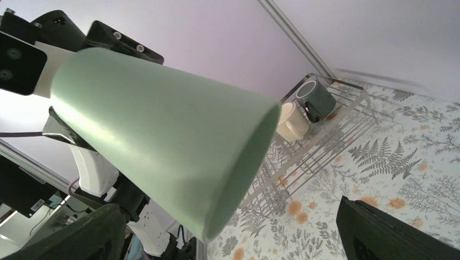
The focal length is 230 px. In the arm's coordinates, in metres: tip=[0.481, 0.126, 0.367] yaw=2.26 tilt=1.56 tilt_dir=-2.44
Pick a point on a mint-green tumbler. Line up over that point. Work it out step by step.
Mint-green tumbler: pixel (179, 127)
Going straight down, the gripper lands at: (235, 214)
Error right in the picture: about 0.001 m
Error up in the picture: about 0.021 m
Picture right, in the arm's axes = (cos(yaw), sin(yaw)) = (cos(2.26), sin(2.26)) = (-0.636, 0.772)
Picture up, in the arm's axes = (-sin(yaw), cos(yaw)) = (-0.772, -0.636)
Move = error right * picture right + error up * picture up = 0.001 * (-0.636, 0.772) + 0.021 * (-0.772, -0.636) = (-0.017, -0.013) m
Target = tip + move = (0.481, 0.126) + (-0.017, -0.013) = (0.464, 0.113) m
Distance to move = sqrt((-0.017)^2 + (-0.013)^2) = 0.021 m
Lined up before moving (within 0.02 m)? 0.021 >= 0.02, so no
